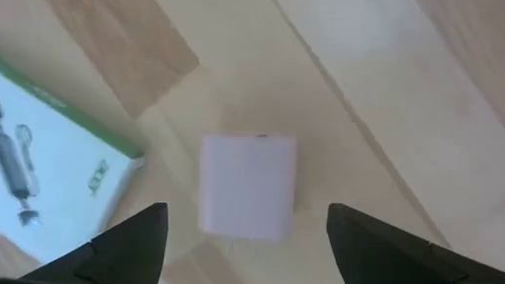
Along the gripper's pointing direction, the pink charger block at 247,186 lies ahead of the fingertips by 0.03 m.
